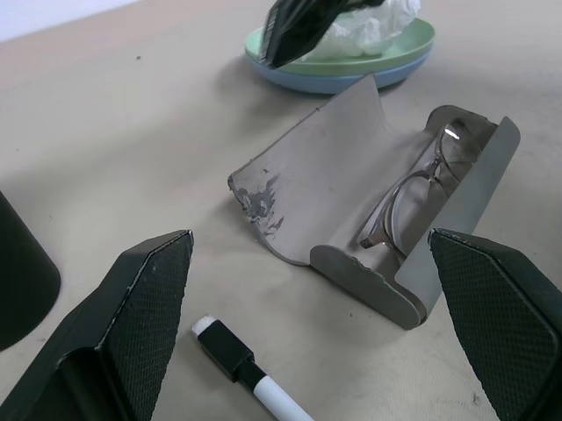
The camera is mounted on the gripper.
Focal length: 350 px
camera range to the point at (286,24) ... 19.4 centimeters.
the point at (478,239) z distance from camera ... 8.7 centimeters.
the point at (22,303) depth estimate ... 15.7 centimeters.
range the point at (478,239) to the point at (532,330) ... 2.9 centimeters.
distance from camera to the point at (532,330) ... 6.1 centimeters.
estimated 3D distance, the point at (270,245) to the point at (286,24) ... 12.5 centimeters.
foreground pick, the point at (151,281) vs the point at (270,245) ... The point at (151,281).
